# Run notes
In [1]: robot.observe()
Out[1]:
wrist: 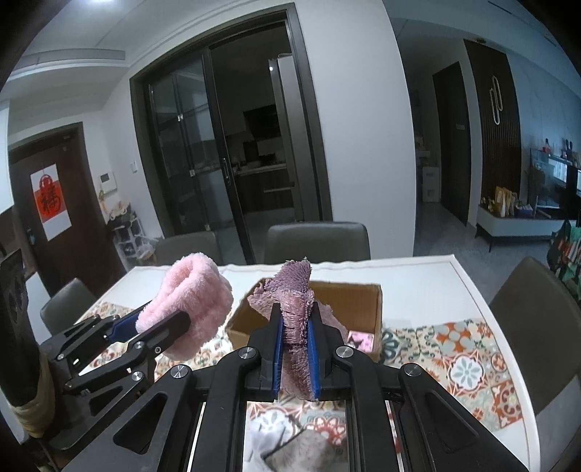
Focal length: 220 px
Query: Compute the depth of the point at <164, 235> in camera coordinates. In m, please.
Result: approximately 1.88 metres
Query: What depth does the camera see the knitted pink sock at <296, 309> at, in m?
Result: approximately 0.11 metres
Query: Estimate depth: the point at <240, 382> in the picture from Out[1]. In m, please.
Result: approximately 0.06 metres
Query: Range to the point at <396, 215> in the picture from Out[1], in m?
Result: approximately 1.40 metres
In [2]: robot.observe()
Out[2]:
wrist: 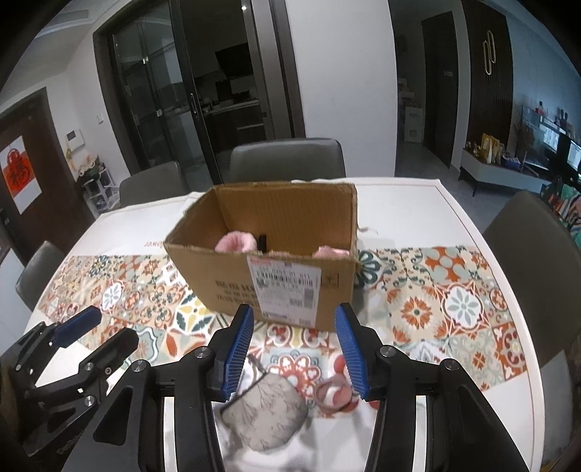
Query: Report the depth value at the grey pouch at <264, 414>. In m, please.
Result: approximately 0.21 metres
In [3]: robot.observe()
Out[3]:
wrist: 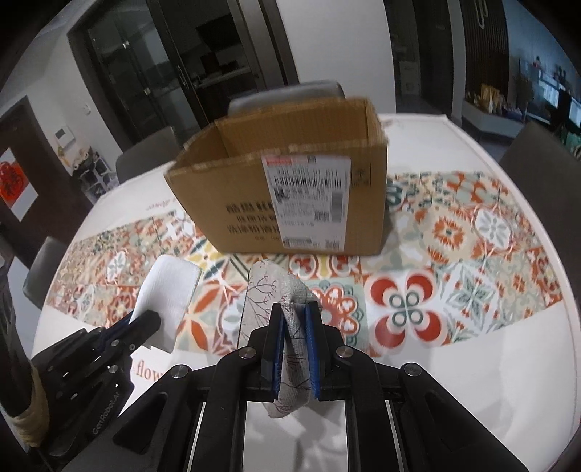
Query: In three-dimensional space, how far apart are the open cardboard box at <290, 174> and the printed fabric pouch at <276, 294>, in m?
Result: approximately 0.10 metres
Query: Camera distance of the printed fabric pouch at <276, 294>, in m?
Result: approximately 0.13 metres
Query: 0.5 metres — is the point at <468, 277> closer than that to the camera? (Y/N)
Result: Y
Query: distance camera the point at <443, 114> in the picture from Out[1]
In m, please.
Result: approximately 2.20 metres
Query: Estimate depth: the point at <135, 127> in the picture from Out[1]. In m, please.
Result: approximately 1.40 metres
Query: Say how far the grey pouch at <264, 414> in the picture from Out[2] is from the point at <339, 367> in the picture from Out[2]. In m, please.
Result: approximately 0.11 metres
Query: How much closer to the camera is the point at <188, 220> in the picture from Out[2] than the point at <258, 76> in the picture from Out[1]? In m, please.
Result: 2.41 metres
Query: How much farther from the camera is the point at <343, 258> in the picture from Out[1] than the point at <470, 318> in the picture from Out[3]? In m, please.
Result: 0.55 metres
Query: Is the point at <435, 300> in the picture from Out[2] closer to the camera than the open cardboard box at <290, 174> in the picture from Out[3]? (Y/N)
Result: N
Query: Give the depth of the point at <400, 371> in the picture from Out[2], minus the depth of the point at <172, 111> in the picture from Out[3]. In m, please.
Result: -2.13 metres
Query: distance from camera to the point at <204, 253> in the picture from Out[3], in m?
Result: approximately 0.34 metres
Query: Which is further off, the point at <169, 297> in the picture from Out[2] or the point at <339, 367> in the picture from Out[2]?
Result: the point at <169, 297> in the picture from Out[2]
